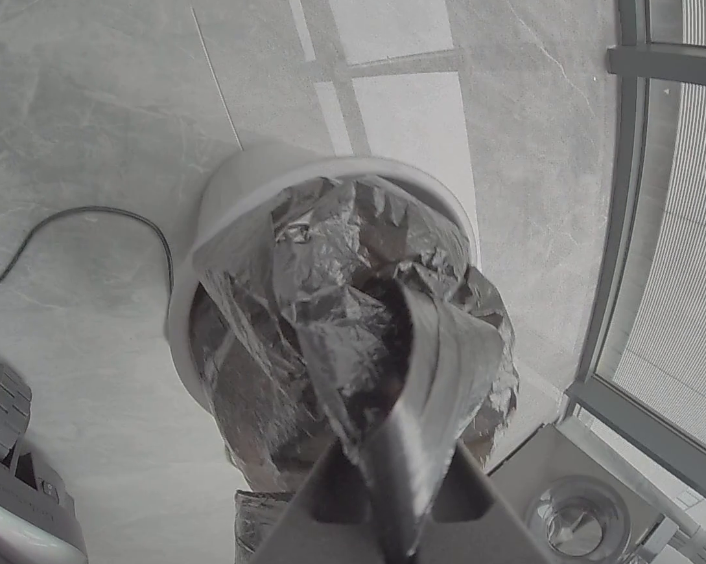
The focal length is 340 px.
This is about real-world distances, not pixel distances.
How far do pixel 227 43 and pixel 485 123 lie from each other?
0.384m

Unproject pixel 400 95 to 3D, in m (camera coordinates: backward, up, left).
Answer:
(-0.387, 0.241, -0.059)

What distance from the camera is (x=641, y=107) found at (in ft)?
1.736

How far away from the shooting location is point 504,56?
40.7 centimetres

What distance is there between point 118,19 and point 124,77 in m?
0.060

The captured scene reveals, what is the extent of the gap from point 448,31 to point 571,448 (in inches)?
66.04

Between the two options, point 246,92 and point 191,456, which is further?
point 191,456

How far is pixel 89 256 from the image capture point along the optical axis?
0.341 m

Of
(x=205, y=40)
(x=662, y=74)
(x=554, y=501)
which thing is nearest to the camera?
(x=205, y=40)

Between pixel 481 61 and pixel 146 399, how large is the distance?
0.706m

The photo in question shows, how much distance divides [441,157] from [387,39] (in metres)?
0.190

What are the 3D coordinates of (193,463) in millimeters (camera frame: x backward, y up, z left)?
(-560, -335, 288)

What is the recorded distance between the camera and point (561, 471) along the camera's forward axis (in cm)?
123.9

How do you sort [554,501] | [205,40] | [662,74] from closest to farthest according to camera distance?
[205,40] → [662,74] → [554,501]

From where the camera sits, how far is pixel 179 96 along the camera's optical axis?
29.9 cm

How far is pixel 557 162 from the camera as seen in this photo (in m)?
0.562

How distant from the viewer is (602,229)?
75.4 centimetres

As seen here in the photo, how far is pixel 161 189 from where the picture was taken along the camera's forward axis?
0.341 m

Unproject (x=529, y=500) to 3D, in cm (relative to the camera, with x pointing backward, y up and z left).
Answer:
(-121.7, -97.2, -71.4)

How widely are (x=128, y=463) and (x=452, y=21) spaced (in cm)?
86.6

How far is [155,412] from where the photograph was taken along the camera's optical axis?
0.475 m

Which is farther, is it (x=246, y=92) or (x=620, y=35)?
(x=620, y=35)

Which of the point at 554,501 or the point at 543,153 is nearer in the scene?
the point at 543,153
